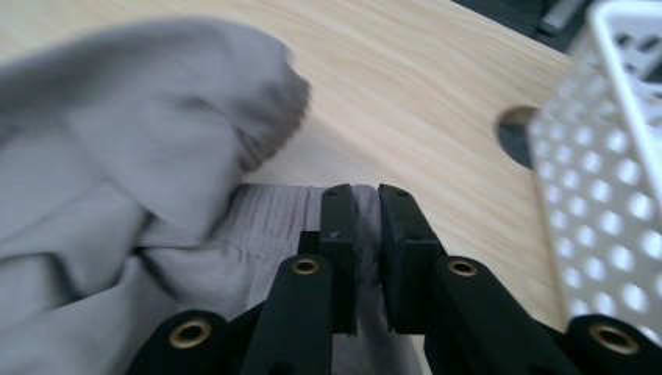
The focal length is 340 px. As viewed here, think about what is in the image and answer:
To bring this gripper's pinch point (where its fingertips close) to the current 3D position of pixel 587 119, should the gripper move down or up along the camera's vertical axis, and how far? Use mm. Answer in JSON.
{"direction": "up", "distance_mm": 37}

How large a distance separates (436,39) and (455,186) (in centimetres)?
12.1

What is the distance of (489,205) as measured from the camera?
0.608ft

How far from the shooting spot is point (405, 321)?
75 millimetres

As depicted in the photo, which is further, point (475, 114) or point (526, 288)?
point (475, 114)

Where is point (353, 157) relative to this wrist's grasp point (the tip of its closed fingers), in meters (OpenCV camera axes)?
(0.005, -0.024, 0.084)

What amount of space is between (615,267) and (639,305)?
0.015 m

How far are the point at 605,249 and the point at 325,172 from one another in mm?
130

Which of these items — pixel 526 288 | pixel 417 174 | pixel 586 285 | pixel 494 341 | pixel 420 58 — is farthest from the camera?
pixel 420 58

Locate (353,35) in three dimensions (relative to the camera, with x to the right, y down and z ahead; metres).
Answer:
(0.017, -0.110, 0.245)

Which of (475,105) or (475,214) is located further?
(475,105)

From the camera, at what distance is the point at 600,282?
13.6 centimetres

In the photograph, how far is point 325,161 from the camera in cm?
19.5

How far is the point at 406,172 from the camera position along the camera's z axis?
0.634 feet

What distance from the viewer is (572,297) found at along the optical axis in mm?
153

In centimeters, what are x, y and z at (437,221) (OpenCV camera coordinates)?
(5.7, 1.8, 18.0)

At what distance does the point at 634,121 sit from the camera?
0.121 metres

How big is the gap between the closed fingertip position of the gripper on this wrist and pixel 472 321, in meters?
0.062

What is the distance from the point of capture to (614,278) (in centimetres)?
12.9

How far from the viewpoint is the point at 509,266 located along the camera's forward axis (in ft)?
0.558

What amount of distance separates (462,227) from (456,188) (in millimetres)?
23

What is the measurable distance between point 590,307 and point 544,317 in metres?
0.023

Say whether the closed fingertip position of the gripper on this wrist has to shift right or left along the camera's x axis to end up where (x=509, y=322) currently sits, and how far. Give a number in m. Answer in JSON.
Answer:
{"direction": "right", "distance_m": 0.019}

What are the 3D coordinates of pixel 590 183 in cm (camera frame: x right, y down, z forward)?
(11.2, -0.2, 14.4)

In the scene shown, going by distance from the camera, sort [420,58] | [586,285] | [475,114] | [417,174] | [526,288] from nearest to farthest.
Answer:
[586,285], [526,288], [417,174], [475,114], [420,58]

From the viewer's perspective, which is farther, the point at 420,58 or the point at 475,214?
the point at 420,58

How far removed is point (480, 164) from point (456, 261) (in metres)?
0.144
